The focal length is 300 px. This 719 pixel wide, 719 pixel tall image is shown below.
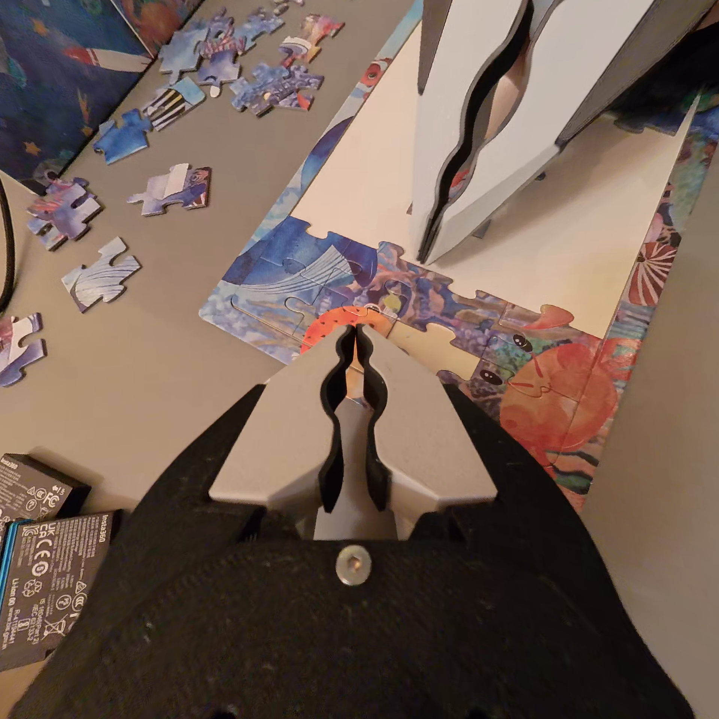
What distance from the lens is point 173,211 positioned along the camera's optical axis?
207 mm

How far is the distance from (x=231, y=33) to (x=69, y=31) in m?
0.112

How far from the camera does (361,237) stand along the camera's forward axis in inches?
7.09

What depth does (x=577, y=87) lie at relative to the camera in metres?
0.100

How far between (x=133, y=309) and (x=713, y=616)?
1.025ft

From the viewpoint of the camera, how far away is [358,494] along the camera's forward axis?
141 mm

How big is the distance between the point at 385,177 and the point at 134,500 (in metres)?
0.231

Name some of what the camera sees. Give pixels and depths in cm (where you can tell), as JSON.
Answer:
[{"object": "puzzle board", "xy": [369, 175], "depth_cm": 19.2}, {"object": "picture box", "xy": [58, 78], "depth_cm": 21.3}, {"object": "black cable", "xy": [8, 233]}]

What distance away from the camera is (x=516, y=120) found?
0.110m

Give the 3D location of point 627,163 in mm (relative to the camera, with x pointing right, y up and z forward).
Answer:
(151, 110, 169)

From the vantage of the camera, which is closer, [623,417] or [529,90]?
[529,90]

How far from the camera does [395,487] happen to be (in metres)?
0.069

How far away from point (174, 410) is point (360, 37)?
298 millimetres

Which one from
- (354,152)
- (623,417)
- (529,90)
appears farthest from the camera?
(354,152)

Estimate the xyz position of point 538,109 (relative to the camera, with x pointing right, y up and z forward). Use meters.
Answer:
(0.063, 0.088, 0.106)

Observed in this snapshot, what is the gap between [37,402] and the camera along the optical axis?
0.178m

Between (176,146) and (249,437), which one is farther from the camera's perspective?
(176,146)

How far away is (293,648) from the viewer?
4.1 centimetres
